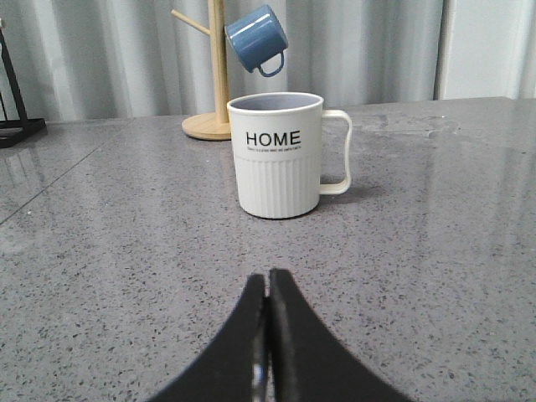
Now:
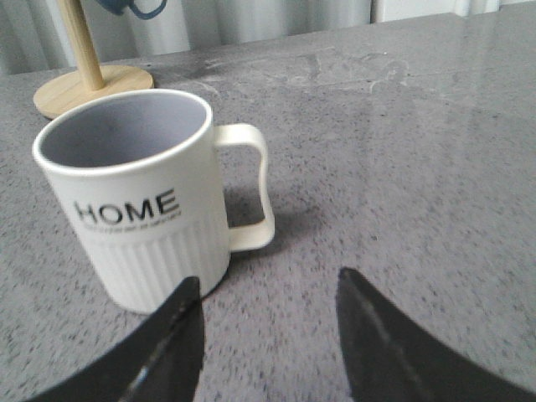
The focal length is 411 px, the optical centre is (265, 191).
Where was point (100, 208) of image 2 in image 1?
[260, 135]
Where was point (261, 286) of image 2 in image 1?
[339, 214]
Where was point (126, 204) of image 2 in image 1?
[275, 134]
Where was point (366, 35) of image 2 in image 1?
[428, 106]
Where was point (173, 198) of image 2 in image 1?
[299, 136]
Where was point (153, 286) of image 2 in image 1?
[276, 194]
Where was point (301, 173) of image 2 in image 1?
[370, 171]
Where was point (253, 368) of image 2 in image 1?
[333, 242]
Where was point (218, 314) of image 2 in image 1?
[310, 222]
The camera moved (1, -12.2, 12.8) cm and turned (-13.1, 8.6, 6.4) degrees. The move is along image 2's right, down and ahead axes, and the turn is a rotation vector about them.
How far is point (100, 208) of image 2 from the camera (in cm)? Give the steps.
Match in image 1: (260, 135)
Lens distortion: small
With the camera's turn undone = (260, 135) rotated by (13.1, -8.6, -6.4) degrees = (183, 37)
Shift in y = 37 - 208 = -171 px
Pixels from centre = 37 - 191 = -154 px
Depth = (focal length * move down - pixels from centre * move ahead) / shift = (411 * (-12.2) - (-154) * 12.8) / (-171) = (-5014.2 - (-1971.2)) / (-171) = -3043 / (-171) = 17.8 cm
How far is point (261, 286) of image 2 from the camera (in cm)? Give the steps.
Match in image 1: (339, 214)
Lens distortion: small
With the camera's turn undone = (339, 214) rotated by (13.1, -8.6, -6.4) degrees = (274, 115)
Shift in y = 115 - 286 = -171 px
Pixels from centre = 115 - 191 = -76 px
Depth = (focal length * move down - pixels from centre * move ahead) / shift = (411 * (-12.2) - (-76) * 12.8) / (-171) = (-5014.2 - (-972.8)) / (-171) = -4041.4 / (-171) = 23.6 cm
